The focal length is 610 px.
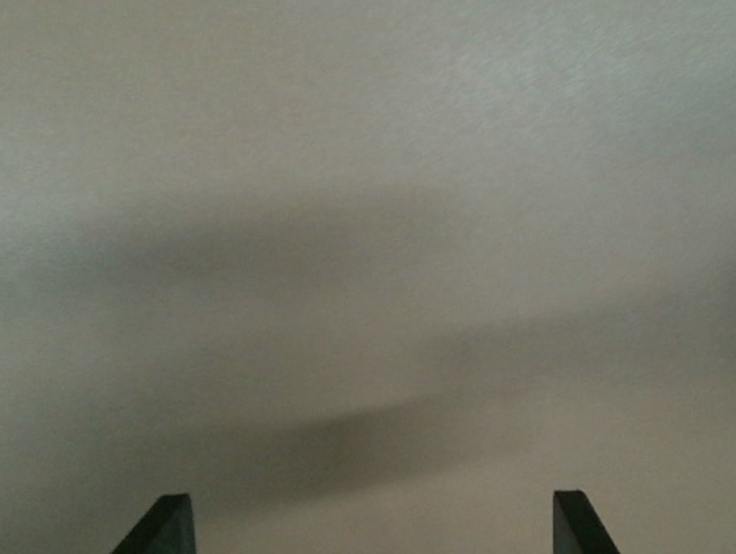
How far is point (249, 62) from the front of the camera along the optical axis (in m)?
0.225

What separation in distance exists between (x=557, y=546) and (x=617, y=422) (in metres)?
0.123

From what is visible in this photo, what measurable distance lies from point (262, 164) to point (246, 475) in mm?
126

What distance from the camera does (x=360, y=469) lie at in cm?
25.3

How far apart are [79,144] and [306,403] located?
0.129 metres

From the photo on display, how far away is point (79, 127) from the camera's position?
0.230 metres

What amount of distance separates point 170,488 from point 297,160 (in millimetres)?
144

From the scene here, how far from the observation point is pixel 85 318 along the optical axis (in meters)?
0.243

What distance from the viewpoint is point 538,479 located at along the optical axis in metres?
0.254

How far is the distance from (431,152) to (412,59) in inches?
1.36

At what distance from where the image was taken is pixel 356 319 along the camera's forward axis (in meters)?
0.242

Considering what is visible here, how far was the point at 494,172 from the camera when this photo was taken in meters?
0.231

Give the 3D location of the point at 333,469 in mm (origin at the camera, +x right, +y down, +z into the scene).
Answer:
(-14, 80, 254)

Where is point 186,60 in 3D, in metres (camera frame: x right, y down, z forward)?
(-0.065, -0.078, 0.226)

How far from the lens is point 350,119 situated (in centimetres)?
22.8

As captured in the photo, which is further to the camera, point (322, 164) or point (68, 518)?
point (68, 518)

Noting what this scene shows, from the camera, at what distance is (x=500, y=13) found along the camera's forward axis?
0.723 ft

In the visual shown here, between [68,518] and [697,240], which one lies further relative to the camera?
[68,518]

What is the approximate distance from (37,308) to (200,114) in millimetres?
98

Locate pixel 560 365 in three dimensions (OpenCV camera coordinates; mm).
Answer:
(79, 36, 244)
